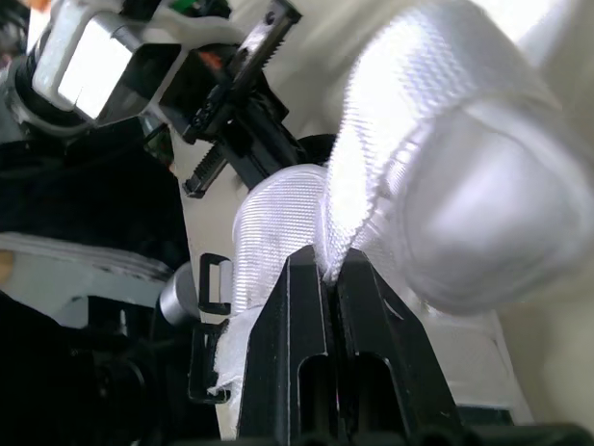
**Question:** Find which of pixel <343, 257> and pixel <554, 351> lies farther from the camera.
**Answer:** Pixel <554, 351>.

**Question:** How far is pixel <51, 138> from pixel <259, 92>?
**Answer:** Approx. 0.197 metres.

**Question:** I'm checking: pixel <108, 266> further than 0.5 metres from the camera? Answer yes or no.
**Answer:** Yes.

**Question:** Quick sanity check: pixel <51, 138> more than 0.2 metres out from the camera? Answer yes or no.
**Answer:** Yes.

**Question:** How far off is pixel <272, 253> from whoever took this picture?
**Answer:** Approx. 0.143 metres.

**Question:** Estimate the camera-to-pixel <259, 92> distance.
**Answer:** Approx. 0.190 metres.

